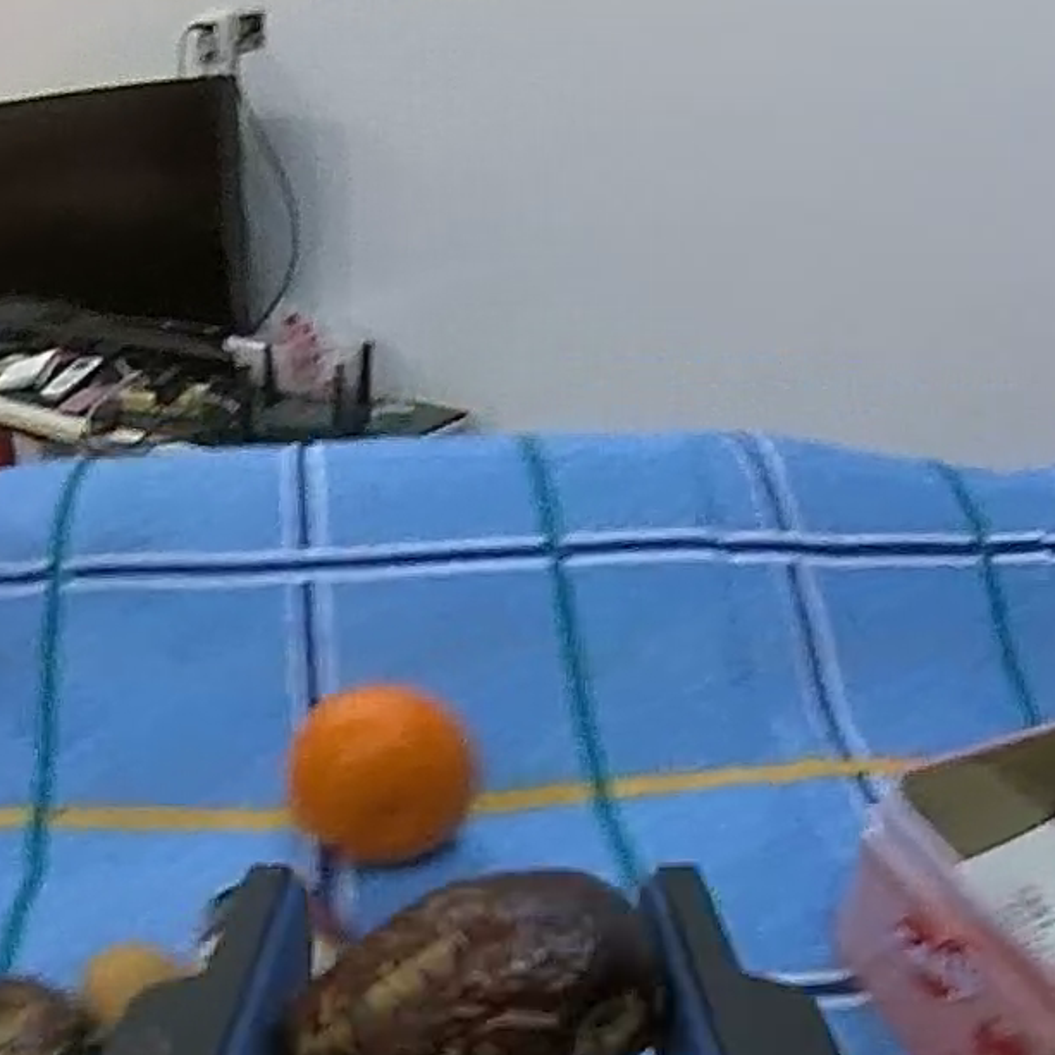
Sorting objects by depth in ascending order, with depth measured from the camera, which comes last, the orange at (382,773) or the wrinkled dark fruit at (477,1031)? the orange
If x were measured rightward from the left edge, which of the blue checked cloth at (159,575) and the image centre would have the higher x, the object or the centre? the centre
